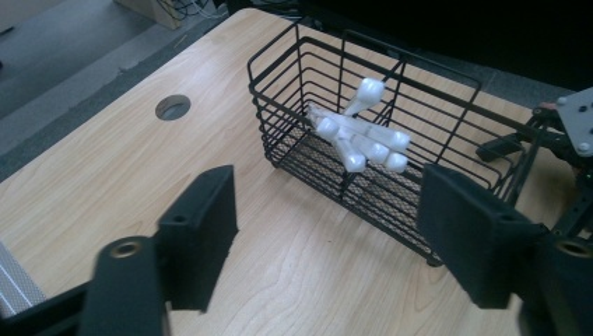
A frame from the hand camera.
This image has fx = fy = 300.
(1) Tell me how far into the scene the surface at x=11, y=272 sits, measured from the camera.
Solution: 30.6 centimetres
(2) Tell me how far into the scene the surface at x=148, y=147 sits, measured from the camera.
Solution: 38.5 centimetres
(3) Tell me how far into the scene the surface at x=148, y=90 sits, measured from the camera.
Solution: 44.3 centimetres
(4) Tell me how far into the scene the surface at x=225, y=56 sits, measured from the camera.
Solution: 47.5 centimetres
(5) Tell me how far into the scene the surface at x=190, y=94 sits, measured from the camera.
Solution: 43.3 centimetres
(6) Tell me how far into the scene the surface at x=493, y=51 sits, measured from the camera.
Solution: 110.3 centimetres
